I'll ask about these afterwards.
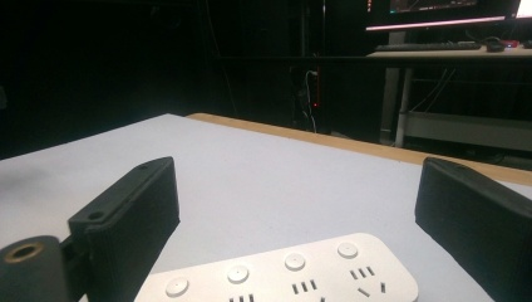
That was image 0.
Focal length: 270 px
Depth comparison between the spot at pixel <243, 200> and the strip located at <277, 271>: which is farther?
spot at pixel <243, 200>
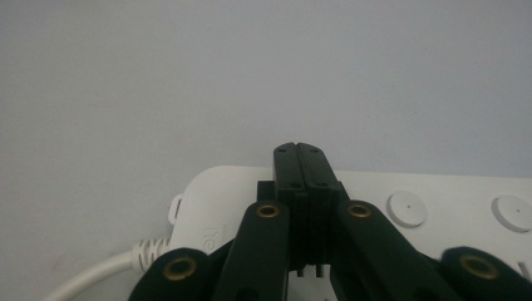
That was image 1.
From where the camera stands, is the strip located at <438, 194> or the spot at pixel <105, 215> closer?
strip located at <438, 194>
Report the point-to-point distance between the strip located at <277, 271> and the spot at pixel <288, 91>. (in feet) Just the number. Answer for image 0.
5.3
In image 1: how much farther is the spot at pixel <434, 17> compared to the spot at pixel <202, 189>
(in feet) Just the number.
0.5
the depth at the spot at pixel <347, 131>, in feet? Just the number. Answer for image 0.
6.8
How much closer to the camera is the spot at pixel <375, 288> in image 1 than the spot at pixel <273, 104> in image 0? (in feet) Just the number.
5.6
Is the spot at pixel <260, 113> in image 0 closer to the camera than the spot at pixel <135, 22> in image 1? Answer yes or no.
No.
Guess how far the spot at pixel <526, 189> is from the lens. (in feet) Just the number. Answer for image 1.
0.4
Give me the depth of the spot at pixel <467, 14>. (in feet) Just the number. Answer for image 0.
4.0
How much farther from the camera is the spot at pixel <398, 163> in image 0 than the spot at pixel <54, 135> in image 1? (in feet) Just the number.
0.8
